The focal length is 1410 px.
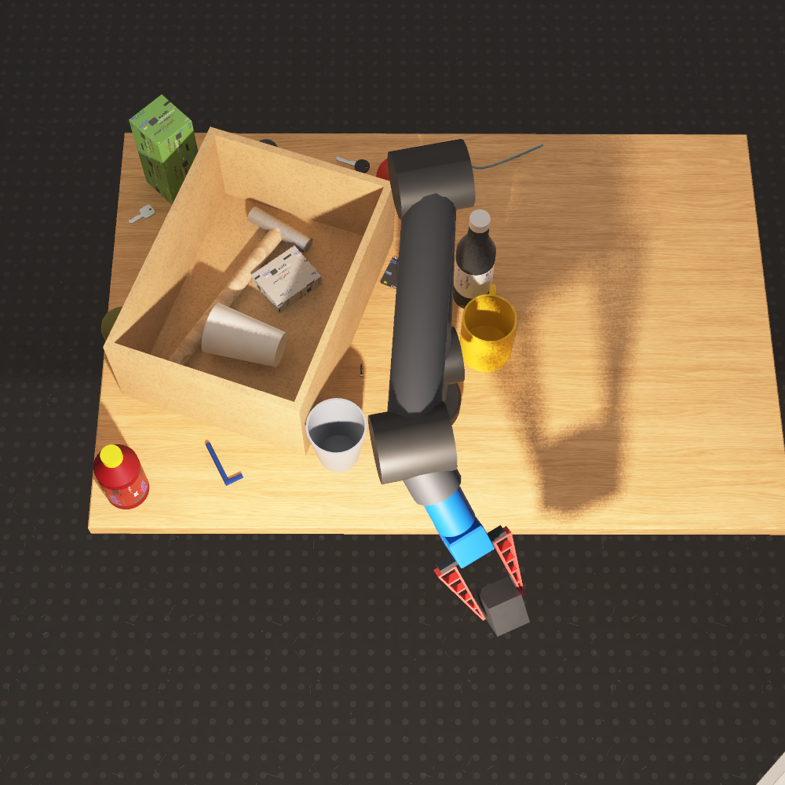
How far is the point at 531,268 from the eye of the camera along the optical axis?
225.9 cm

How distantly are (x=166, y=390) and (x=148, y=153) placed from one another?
395 millimetres

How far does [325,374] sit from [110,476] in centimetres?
34.3

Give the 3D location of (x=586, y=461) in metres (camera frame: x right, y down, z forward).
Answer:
(0.293, 0.104, 2.124)

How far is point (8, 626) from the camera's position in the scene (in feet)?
9.08

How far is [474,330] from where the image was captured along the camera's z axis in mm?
2209

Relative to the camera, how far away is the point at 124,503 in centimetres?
206.6

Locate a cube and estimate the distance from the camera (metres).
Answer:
(502, 606), 1.711 metres

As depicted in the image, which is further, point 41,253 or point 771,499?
point 41,253

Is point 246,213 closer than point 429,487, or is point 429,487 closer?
point 429,487

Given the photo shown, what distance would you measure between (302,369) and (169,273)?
25.2 cm

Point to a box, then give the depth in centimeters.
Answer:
(286, 279), 221.5 centimeters

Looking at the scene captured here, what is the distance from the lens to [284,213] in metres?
2.30

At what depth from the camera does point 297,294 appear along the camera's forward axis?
2212mm

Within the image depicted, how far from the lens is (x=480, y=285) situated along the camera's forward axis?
215.4 cm

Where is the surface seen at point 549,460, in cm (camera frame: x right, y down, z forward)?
(23.8, 10.3, 212.5)

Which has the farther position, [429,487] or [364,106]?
[364,106]

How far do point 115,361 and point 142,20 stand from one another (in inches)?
62.45

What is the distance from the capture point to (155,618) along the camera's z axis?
2775 mm
